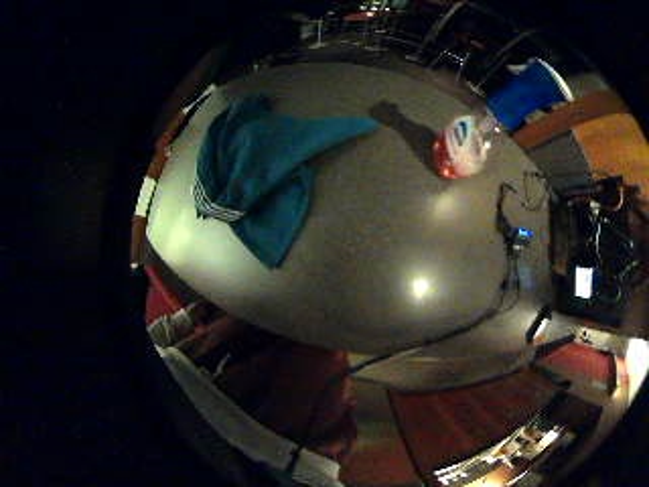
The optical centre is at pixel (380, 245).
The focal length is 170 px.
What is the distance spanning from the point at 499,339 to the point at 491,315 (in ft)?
0.291

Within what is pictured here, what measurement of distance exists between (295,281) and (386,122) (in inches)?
13.26

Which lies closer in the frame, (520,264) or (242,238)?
(242,238)

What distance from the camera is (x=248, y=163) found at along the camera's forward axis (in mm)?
205

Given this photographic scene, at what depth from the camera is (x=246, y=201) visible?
207mm

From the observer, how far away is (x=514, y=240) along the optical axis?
29.6cm

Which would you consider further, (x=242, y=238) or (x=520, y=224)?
(x=520, y=224)

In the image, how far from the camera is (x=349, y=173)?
0.845 feet

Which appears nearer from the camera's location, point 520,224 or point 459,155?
point 459,155

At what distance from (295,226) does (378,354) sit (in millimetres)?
245

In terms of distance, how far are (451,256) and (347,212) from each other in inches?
7.43

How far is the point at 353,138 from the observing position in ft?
0.862

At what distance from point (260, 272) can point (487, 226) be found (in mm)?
427

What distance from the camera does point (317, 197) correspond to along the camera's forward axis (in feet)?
0.810

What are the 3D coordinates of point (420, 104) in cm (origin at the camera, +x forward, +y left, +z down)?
(29.2, -9.6, -33.5)

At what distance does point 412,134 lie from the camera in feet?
0.918

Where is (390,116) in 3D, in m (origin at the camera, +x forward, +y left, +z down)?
(0.277, -0.021, -0.268)

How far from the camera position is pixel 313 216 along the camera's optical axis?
24.5 centimetres

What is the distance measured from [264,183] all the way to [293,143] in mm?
85

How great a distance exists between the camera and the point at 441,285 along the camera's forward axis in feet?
0.870

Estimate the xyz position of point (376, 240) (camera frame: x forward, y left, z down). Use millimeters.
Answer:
(255, 7, -8)
